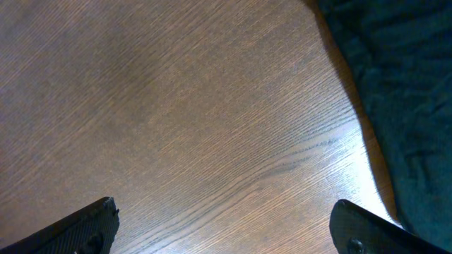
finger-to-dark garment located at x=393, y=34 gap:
8.5 inches
